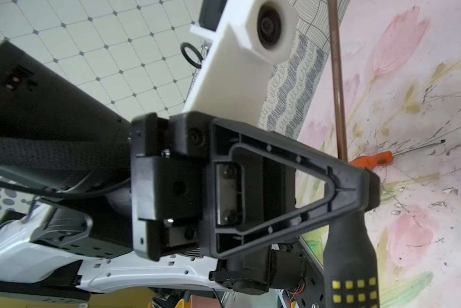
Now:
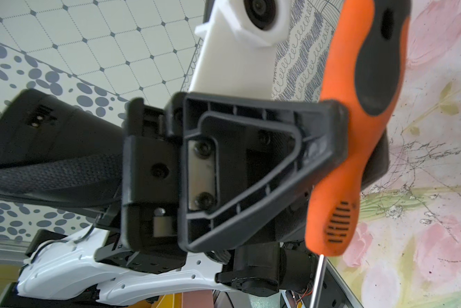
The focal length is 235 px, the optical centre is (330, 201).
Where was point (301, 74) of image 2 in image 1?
[290, 91]
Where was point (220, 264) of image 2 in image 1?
[215, 263]
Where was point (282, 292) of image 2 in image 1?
[278, 293]
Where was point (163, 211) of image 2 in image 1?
moved
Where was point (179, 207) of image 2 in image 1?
moved
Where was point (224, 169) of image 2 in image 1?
moved
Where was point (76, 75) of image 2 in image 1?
hidden
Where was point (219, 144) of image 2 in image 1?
moved
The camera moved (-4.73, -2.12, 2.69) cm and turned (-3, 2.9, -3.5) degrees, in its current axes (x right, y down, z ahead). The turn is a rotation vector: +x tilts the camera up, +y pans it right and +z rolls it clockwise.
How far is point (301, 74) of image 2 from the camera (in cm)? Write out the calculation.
In image 1: (290, 91)
Lens distortion: small, but non-square pixels can throw off triangulation
Estimated depth ≈ 57.5 cm
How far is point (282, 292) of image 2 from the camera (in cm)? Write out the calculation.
In image 1: (278, 293)
Lens distortion: small, but non-square pixels can throw off triangulation
Estimated depth ≈ 47.1 cm
